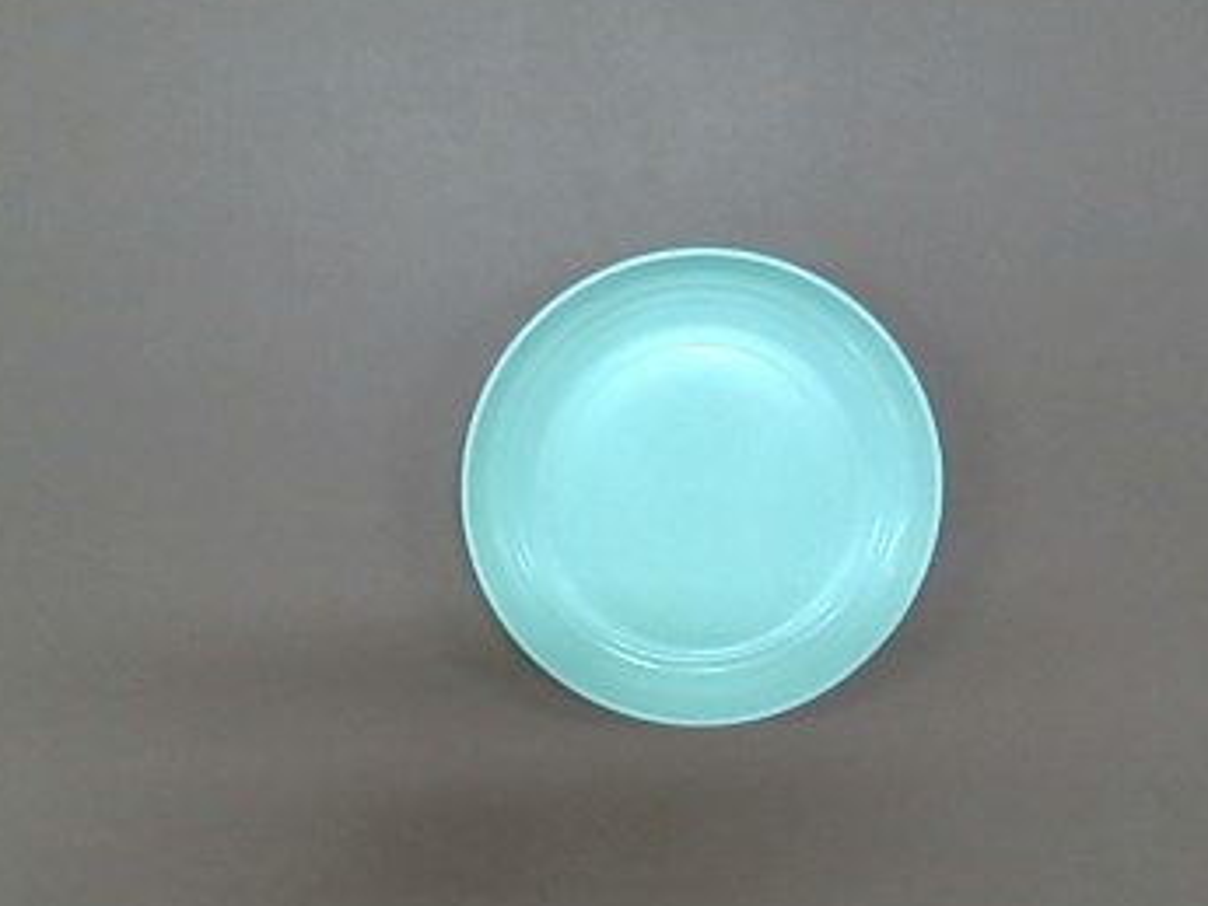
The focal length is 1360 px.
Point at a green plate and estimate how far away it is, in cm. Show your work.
Location: (705, 449)
Endpoints: (463, 486), (940, 486)
Apparent size = 940 − 463 = 477 px
Physical size ≈ 19.5 cm
Distance = focal length × physical size / apparent size = 1360 × 19.5 / 477 = 55.6 cm
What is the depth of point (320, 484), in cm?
57.9
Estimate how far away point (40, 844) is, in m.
0.600
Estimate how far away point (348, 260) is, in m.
0.566
